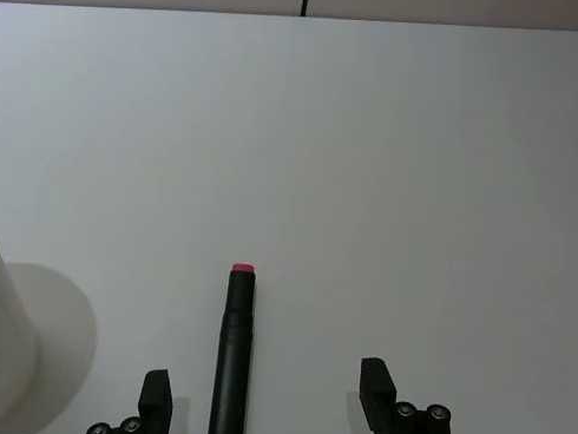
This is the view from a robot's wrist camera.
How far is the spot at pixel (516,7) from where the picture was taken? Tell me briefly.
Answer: The depth of the spot at pixel (516,7) is 443 millimetres.
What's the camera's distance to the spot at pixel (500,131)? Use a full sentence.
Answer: From where the picture was taken, the spot at pixel (500,131) is about 367 millimetres away.
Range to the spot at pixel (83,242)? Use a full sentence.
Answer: Relative to the camera, the spot at pixel (83,242) sits at a depth of 257 millimetres.
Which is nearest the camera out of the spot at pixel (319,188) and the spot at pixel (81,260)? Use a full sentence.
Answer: Out of the spot at pixel (319,188) and the spot at pixel (81,260), closest to the camera is the spot at pixel (81,260).
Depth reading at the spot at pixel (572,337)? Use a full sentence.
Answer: The camera sees the spot at pixel (572,337) at a depth of 265 millimetres.
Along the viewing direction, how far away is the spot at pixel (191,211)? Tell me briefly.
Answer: The depth of the spot at pixel (191,211) is 281 millimetres.
